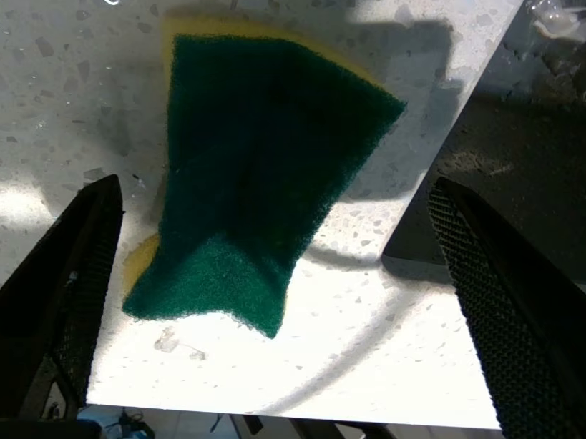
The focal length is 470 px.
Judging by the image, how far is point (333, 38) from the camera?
0.117m

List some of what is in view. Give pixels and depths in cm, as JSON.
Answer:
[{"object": "sponge", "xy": [252, 181], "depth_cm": 12.2}]

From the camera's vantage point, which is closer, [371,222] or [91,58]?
[91,58]

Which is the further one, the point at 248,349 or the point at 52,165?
the point at 248,349

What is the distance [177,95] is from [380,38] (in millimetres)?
53

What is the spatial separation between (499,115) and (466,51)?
0.308 m

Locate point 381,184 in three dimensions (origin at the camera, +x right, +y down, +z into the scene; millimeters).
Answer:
(27, -11, 149)

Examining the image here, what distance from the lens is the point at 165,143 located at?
0.129 m

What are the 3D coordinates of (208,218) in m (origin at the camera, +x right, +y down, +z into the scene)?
(-0.024, 0.000, 0.126)

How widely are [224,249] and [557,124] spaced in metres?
0.387

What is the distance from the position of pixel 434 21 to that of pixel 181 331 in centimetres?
13.8

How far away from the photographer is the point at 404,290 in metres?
0.183

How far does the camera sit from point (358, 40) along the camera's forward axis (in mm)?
119

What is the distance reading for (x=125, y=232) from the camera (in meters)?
0.146

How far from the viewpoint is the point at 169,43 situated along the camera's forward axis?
0.112 metres

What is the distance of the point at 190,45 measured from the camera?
9.9cm

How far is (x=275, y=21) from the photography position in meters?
0.112
